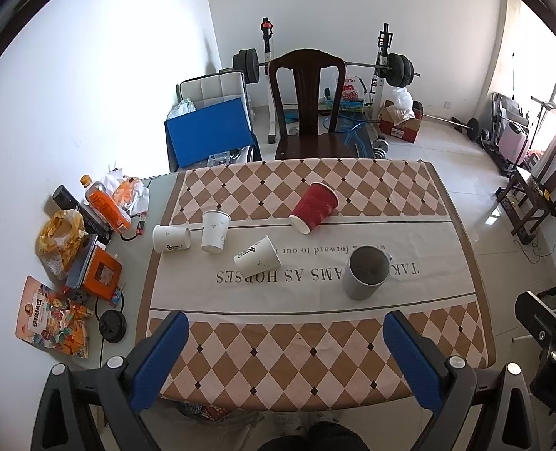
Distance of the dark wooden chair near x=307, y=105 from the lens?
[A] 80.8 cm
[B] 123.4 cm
B
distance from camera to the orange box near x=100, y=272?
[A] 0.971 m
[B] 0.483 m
B
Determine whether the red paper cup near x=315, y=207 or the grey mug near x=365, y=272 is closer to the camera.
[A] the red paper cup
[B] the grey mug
B
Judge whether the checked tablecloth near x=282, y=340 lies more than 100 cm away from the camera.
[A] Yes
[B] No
B
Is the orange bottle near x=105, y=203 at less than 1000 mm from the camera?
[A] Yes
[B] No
A
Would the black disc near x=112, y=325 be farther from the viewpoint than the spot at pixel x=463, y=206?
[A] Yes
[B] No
B
